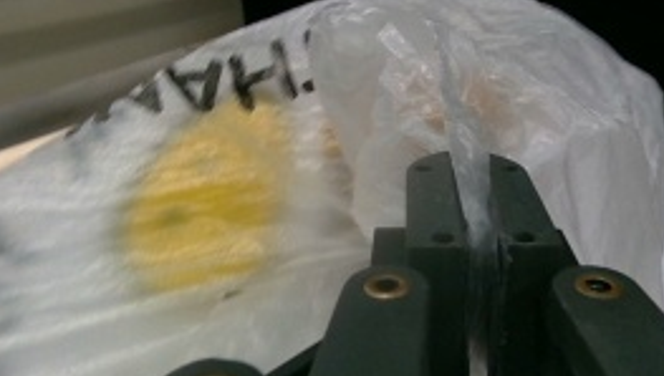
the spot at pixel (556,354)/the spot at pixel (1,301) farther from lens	The spot at pixel (1,301).
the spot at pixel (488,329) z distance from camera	84 millimetres.
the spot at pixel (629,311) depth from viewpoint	63 millimetres.
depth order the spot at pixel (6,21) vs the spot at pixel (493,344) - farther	The spot at pixel (6,21).
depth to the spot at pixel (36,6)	1480 millimetres.
